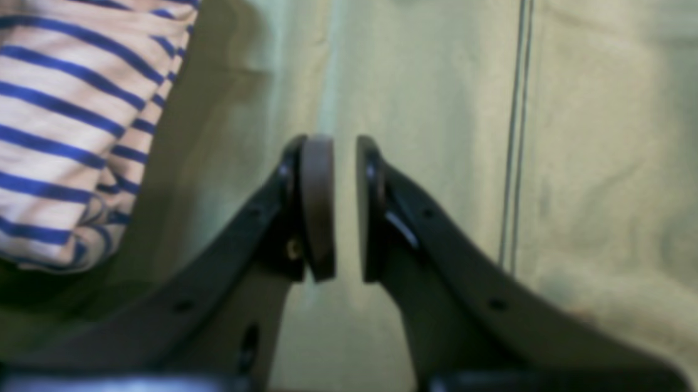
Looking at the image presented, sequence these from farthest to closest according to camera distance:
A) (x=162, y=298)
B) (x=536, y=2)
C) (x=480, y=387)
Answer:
(x=536, y=2) > (x=162, y=298) > (x=480, y=387)

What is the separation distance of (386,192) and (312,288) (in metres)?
0.113

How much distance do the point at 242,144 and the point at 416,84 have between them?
116 mm

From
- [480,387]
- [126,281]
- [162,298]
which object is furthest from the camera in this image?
[126,281]

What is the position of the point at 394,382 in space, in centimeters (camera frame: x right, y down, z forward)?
(2.4, 9.8, 18.3)

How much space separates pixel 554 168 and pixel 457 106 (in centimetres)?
7.1

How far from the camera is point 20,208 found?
0.142m

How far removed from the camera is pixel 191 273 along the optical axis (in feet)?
0.218

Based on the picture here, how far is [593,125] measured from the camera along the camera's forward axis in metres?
0.224

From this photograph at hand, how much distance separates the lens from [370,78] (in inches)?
8.59

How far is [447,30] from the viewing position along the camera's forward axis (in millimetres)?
230

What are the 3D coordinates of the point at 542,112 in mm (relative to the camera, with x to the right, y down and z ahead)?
(126, -54, 223)

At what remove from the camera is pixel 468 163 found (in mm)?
212

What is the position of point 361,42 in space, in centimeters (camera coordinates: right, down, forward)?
(0.8, -10.1, 22.3)

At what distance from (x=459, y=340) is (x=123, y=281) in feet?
0.607

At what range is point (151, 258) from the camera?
0.605 ft

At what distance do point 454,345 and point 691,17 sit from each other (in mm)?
329

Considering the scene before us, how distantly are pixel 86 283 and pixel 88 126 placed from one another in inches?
3.29

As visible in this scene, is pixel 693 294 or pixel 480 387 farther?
pixel 693 294

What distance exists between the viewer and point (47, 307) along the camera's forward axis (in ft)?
0.576

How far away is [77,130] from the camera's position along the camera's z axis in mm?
155

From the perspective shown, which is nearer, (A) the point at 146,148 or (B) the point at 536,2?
(A) the point at 146,148

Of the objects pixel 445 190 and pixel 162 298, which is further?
pixel 445 190
